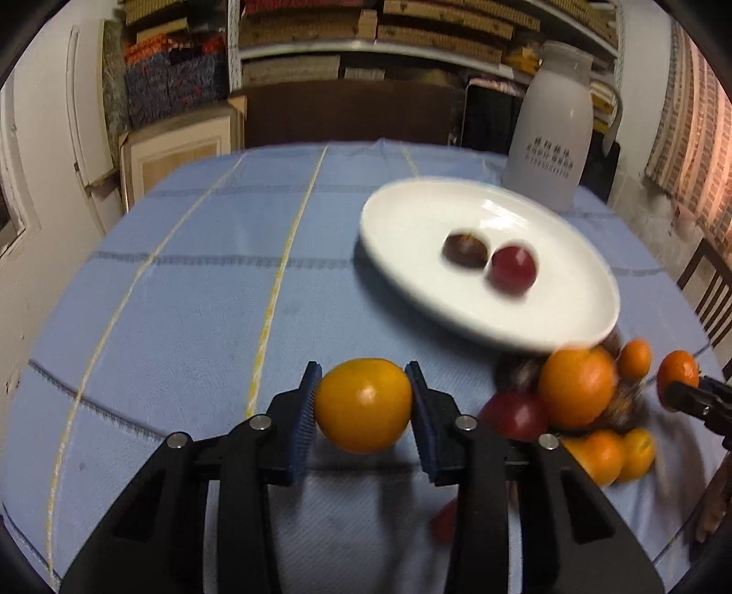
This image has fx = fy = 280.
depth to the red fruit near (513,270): 19.2 cm
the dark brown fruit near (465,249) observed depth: 22.2 cm
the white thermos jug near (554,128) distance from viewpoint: 29.2 cm
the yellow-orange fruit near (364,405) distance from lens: 9.0 cm
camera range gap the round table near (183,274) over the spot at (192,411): 8.5 cm
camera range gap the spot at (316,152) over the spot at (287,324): 27.9 cm
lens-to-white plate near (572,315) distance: 19.8 cm
